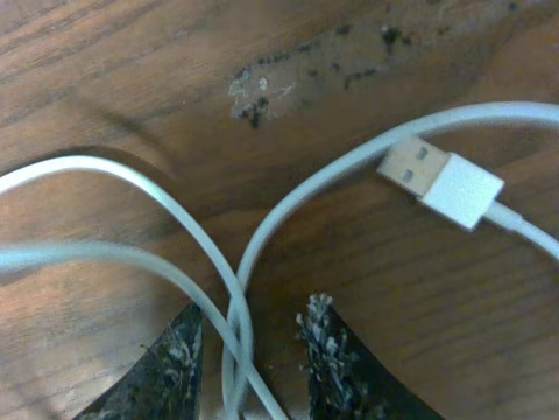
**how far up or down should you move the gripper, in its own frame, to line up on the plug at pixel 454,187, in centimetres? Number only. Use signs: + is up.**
3.9

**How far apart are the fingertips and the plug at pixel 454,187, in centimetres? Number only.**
6.3

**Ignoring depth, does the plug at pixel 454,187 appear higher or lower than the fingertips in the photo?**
higher

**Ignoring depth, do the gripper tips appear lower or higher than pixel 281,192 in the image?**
lower

